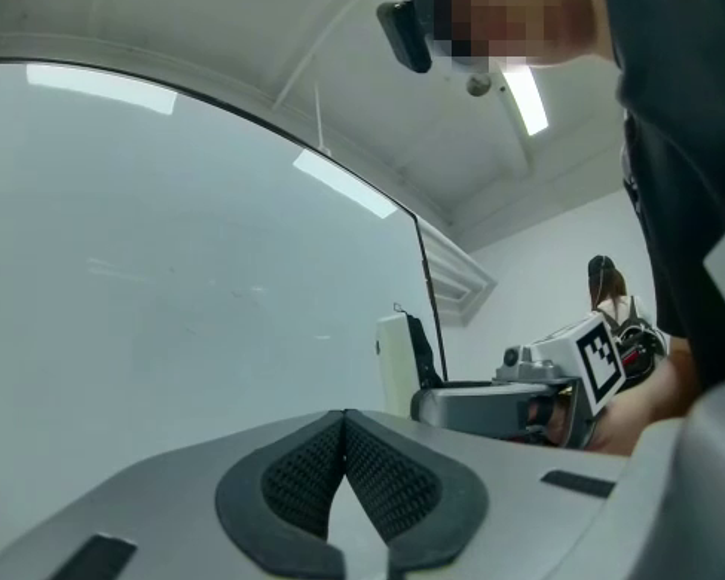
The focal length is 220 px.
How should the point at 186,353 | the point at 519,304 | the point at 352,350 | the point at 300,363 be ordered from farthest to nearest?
the point at 519,304 > the point at 352,350 > the point at 300,363 > the point at 186,353

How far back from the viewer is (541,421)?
0.12m

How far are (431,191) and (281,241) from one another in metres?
2.95

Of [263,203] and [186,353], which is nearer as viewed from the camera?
[186,353]

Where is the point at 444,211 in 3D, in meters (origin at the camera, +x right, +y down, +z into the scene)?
(1.207, -1.148, 3.141)

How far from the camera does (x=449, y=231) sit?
10.437 ft

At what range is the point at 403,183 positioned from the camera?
2.58 meters

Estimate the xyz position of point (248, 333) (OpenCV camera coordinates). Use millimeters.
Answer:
(-136, 51, 243)

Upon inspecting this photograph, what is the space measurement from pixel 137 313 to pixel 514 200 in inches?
133.20

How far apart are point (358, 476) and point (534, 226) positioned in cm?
310.7

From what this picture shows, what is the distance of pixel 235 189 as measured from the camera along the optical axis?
0.961ft

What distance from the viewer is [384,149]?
218.8 cm

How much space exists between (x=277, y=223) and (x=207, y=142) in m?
0.18

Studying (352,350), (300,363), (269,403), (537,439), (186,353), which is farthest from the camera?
(352,350)

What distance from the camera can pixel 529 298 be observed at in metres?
2.20

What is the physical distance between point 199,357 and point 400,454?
0.23 m

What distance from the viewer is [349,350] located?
0.35 m

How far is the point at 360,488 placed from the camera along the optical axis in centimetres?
8.1

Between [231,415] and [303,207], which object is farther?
[303,207]

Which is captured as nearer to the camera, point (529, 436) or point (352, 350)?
point (529, 436)

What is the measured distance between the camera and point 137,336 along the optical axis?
0.15 metres

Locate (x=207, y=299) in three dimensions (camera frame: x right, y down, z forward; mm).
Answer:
(-176, 9, 221)

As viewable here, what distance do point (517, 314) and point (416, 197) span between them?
186.1 cm
